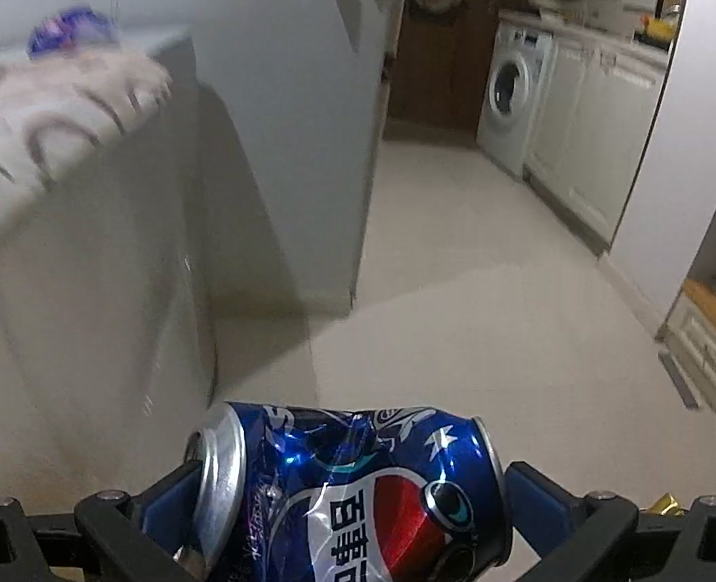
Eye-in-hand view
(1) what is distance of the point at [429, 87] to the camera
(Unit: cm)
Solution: 309.4cm
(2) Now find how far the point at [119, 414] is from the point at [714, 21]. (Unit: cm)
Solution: 185.8cm
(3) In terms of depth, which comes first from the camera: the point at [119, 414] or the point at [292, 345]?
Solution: the point at [119, 414]
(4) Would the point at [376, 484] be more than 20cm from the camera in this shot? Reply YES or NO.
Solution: NO
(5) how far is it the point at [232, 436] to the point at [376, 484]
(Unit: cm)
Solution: 3.8cm
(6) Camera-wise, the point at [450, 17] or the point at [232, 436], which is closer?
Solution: the point at [232, 436]
